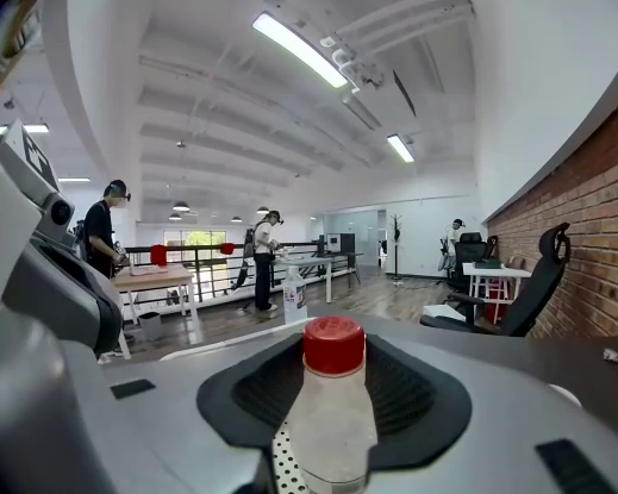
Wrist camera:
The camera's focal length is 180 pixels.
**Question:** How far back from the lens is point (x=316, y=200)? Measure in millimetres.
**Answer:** 6199 millimetres

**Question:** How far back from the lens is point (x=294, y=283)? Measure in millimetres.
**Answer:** 571 millimetres

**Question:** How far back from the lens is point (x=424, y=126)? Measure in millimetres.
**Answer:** 2582 millimetres

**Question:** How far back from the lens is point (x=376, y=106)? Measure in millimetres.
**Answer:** 1885 millimetres

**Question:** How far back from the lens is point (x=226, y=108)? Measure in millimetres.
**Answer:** 2929 millimetres

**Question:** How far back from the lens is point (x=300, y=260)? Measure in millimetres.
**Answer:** 2801 millimetres

